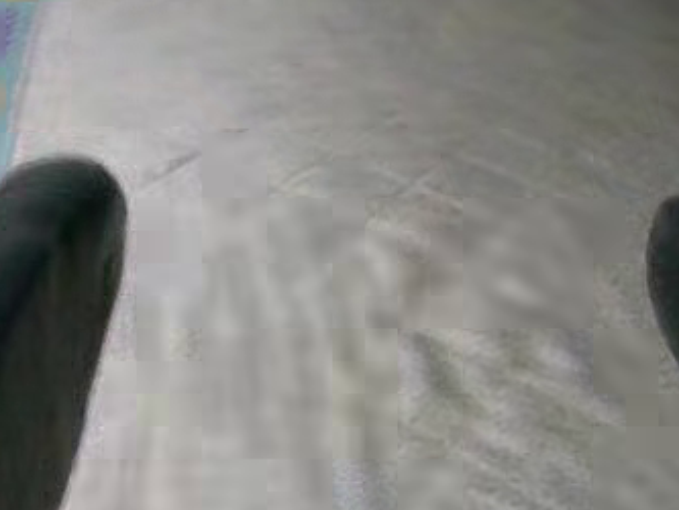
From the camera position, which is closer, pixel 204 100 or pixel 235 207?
pixel 235 207

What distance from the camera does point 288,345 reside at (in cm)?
65.9

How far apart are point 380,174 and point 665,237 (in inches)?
30.83

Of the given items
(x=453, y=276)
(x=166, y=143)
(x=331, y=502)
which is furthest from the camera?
(x=166, y=143)

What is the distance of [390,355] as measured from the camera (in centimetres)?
66.5

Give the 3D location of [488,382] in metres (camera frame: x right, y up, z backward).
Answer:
(0.115, -0.097, -0.653)

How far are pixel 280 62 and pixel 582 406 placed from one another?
0.621 meters

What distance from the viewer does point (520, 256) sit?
2.600 ft

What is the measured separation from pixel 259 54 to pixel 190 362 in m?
0.571

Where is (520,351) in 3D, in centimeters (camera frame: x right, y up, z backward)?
(14.8, -7.7, -68.5)

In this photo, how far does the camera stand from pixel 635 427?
63.5 cm

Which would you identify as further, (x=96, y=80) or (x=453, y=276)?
(x=96, y=80)

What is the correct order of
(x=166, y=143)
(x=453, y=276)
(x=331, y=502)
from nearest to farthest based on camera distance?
(x=331, y=502) → (x=453, y=276) → (x=166, y=143)

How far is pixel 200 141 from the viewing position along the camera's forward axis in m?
0.888

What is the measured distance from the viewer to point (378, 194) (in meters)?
0.846

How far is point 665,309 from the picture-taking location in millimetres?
104

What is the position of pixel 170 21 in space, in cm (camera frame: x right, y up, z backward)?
(-23.8, 32.9, -113.7)

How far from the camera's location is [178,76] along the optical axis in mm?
1000

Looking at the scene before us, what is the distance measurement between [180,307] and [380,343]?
164 mm

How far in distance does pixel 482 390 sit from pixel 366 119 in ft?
1.402

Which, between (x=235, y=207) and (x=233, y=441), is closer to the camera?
(x=233, y=441)

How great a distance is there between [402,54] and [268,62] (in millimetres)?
203

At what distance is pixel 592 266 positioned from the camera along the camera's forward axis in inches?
31.28
